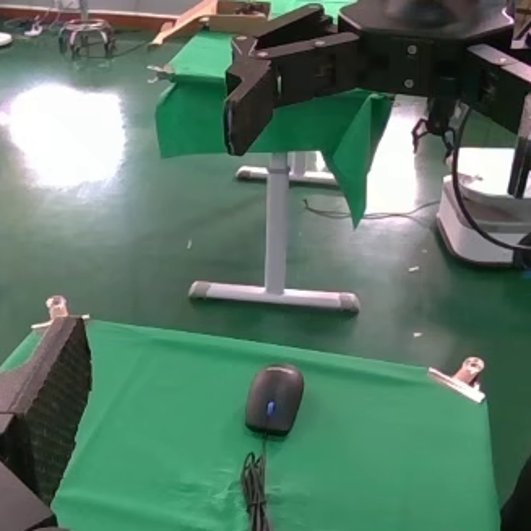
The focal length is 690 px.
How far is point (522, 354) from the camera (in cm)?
192.0
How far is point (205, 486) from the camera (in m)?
0.733
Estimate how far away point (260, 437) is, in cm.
79.1
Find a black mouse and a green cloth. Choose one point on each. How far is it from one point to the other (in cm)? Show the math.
Black mouse: at (278, 384), depth ≈ 81.9 cm
Green cloth: at (384, 507), depth ≈ 72.0 cm
Offset in the image plane ≈ 15.7 cm
Depth offset = 81.9 − 72.0 = 9.9 cm
Total distance = √(offset in the image plane² + depth offset²) = √(15.7² + 9.9²) = 18.6 cm
